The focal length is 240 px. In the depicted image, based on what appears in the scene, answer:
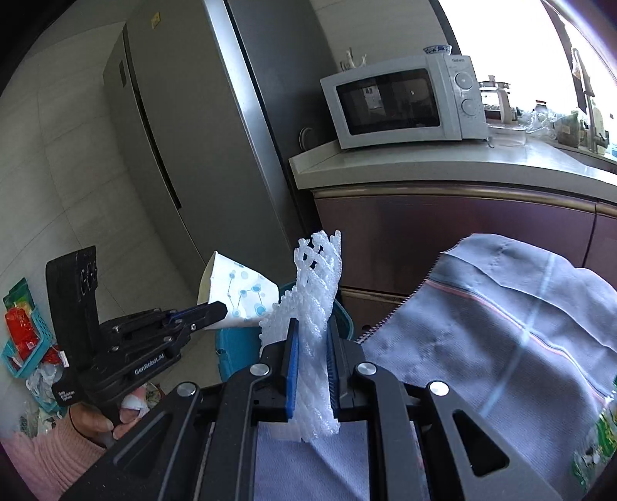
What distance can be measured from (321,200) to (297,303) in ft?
1.62

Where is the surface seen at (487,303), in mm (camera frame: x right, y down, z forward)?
(170, 35, 178)

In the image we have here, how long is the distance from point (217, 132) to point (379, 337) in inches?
22.67

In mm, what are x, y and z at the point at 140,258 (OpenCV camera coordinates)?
(-934, -45, 1062)

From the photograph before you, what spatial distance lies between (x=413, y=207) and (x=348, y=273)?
0.978 ft

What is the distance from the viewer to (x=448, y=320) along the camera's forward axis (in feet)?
0.64

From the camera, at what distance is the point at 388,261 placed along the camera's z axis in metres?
0.59

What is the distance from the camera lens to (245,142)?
47.4cm

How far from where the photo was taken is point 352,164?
0.51 metres

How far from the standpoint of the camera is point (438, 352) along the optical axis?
174 mm

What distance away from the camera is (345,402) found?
0.216ft

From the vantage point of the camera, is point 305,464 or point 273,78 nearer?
point 305,464

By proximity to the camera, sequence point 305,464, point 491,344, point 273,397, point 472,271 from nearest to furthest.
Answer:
point 273,397, point 305,464, point 491,344, point 472,271

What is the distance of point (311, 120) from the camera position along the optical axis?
2.083ft

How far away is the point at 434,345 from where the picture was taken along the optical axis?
181 millimetres

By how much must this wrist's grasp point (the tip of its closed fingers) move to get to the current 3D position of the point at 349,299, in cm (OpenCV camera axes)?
(12.7, 7.0, 63.0)

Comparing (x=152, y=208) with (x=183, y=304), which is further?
(x=183, y=304)

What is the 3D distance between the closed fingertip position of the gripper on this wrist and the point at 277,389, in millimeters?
58

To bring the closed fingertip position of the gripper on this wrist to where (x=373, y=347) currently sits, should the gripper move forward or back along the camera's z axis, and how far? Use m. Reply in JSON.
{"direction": "forward", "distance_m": 0.077}

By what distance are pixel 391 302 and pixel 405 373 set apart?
520 millimetres

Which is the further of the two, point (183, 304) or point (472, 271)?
point (183, 304)

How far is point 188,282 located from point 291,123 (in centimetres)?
109.7

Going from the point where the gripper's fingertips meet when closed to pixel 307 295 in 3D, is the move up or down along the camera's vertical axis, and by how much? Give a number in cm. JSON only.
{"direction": "up", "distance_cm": 2.1}

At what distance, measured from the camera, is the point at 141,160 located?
2.507ft

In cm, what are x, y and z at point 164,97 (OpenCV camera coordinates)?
(-45.6, -53.0, 49.1)

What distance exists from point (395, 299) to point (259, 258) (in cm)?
42.4

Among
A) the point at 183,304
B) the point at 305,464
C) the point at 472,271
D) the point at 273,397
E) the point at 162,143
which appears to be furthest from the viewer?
the point at 183,304
